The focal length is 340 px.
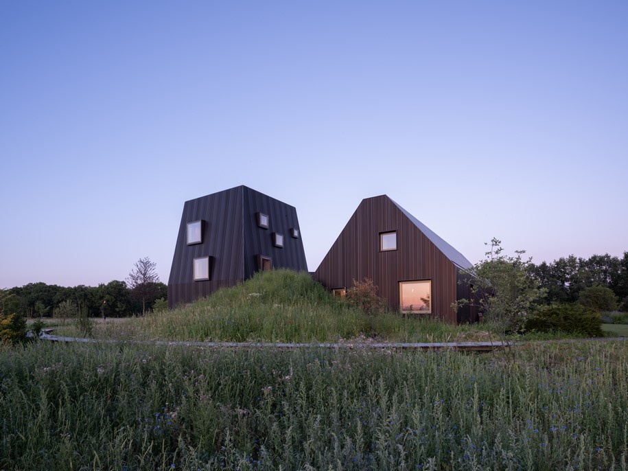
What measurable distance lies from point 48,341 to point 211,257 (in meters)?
12.9

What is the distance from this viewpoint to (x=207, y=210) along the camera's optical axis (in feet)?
71.8

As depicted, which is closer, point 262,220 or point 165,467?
point 165,467

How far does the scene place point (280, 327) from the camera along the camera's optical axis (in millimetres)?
10227

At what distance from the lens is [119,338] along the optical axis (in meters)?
7.07

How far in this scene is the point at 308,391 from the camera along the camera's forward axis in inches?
175

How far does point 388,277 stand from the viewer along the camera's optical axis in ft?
57.0

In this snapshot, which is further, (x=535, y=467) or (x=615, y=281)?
(x=615, y=281)

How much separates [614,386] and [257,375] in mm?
5788

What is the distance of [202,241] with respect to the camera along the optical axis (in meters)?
21.3

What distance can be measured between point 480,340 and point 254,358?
24.0ft

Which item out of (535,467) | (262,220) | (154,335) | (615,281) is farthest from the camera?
(615,281)

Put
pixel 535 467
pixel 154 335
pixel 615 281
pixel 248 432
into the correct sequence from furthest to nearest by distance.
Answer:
pixel 615 281
pixel 154 335
pixel 248 432
pixel 535 467

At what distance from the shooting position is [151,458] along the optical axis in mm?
3027

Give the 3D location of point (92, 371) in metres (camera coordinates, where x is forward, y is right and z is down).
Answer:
(4.27, -2.81, 1.73)

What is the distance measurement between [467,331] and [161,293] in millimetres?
32865

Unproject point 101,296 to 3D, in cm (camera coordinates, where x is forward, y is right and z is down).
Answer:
(3922, -2479, 716)

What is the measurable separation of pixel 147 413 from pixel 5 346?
678 centimetres

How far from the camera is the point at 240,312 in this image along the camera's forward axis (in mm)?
11820

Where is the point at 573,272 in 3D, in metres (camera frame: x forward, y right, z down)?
(44.72, 34.46, 4.88)

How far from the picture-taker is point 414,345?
7121 mm

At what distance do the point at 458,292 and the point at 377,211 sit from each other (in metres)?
5.61

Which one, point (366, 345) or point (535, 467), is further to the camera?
point (366, 345)
